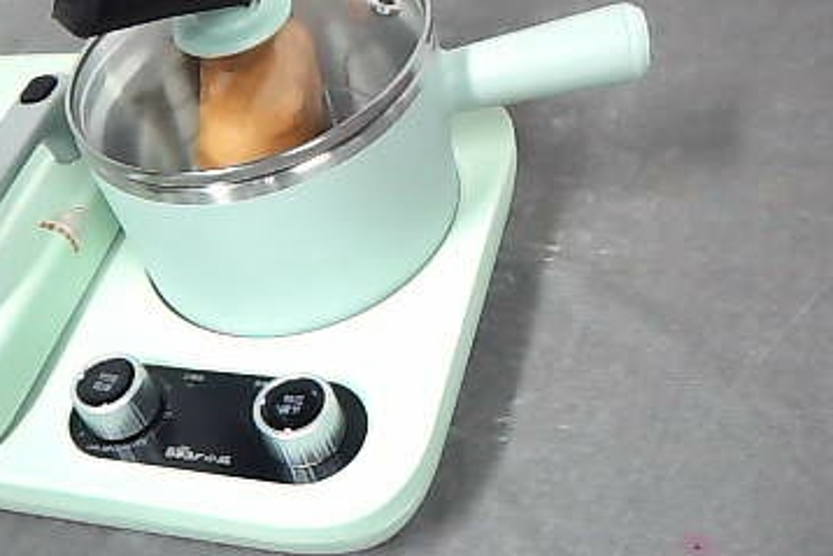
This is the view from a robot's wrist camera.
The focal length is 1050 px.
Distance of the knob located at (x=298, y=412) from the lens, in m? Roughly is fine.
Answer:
0.40 m.
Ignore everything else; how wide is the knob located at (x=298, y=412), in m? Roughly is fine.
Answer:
0.03 m.
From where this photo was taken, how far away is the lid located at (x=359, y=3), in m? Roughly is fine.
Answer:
0.44 m.
